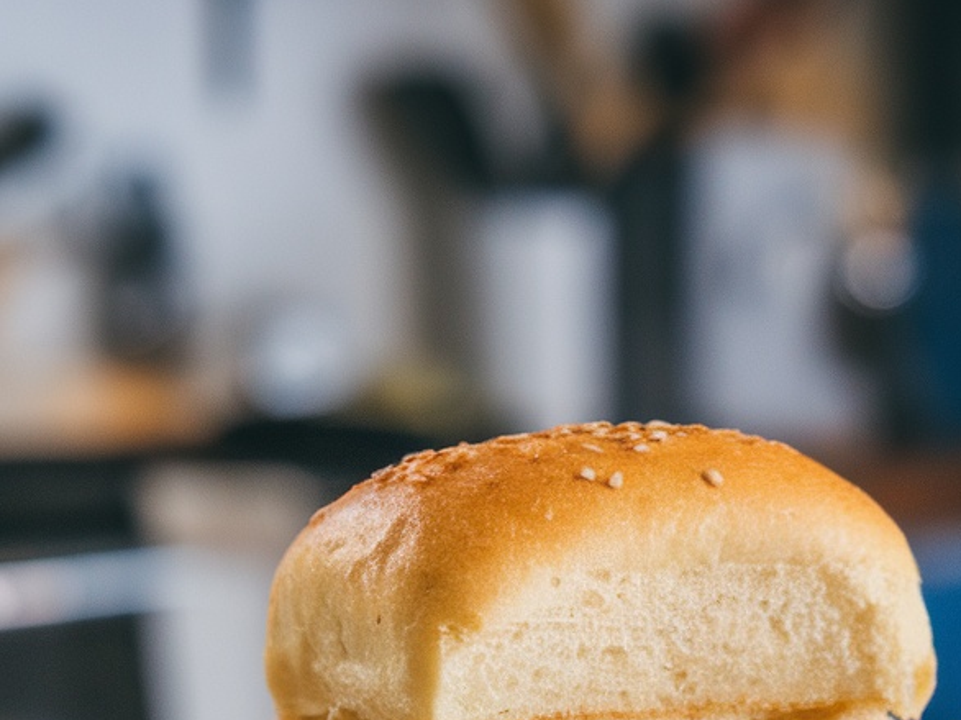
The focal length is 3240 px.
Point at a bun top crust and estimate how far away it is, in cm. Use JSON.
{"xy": [597, 589], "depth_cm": 44.9}
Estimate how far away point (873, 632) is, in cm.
46.4
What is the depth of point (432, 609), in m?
0.439
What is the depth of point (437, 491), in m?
0.451
